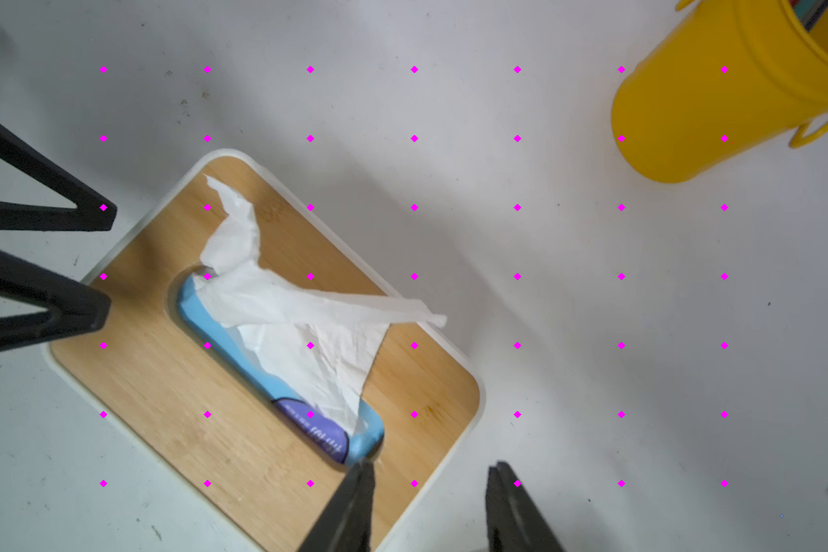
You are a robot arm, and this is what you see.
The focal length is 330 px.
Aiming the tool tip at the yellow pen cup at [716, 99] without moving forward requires 17.9 centimetres right and 9.6 centimetres up.
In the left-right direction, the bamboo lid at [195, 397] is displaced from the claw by 10.1 centimetres left.
